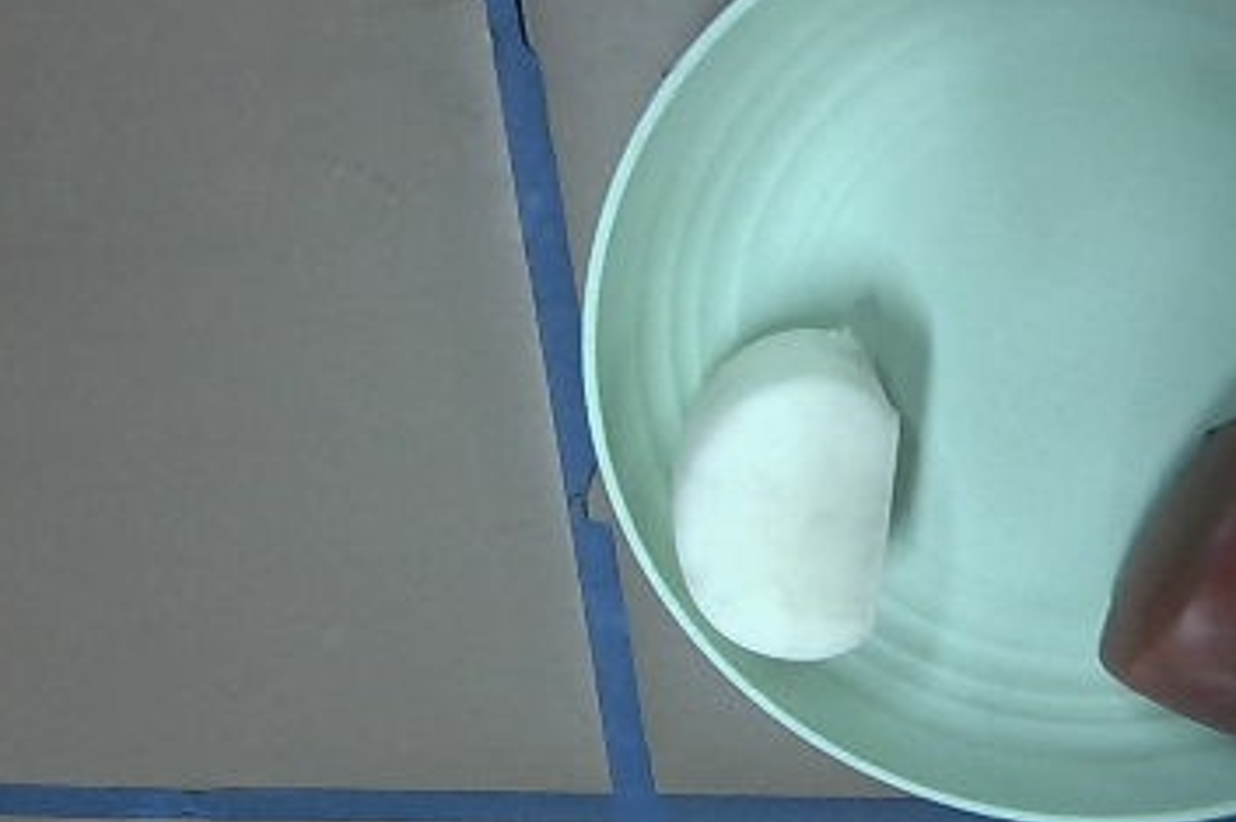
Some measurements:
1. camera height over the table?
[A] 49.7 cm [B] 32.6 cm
B
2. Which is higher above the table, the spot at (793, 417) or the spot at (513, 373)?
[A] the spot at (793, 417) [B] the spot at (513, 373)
A
